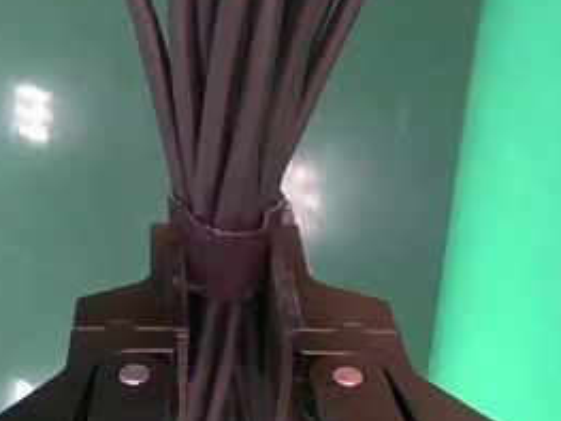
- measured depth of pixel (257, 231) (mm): 152
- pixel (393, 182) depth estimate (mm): 476
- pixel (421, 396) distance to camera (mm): 123
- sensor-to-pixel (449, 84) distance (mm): 446
